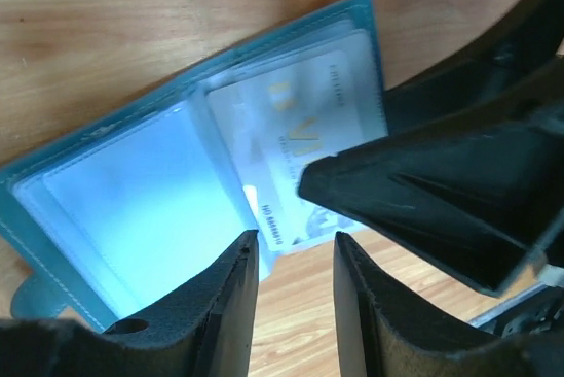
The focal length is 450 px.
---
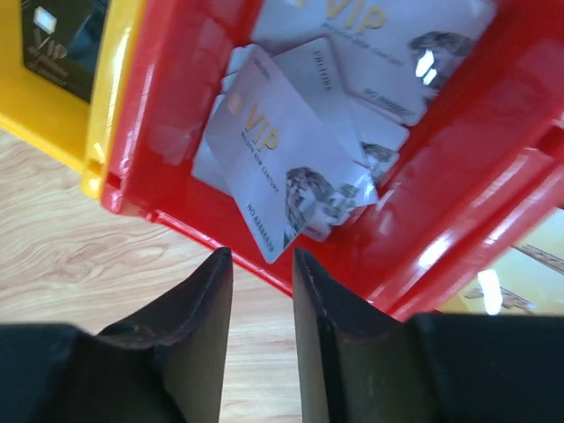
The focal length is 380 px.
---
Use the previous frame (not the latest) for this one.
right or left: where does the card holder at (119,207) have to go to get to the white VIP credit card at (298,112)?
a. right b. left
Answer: a. right
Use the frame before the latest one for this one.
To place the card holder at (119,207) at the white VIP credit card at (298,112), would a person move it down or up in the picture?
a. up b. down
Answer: a. up
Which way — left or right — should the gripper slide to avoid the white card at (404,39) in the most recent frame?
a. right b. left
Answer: b. left
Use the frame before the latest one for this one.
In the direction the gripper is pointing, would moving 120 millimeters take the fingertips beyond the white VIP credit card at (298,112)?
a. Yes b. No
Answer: a. Yes
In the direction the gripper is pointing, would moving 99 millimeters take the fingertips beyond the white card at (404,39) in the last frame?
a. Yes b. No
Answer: a. Yes
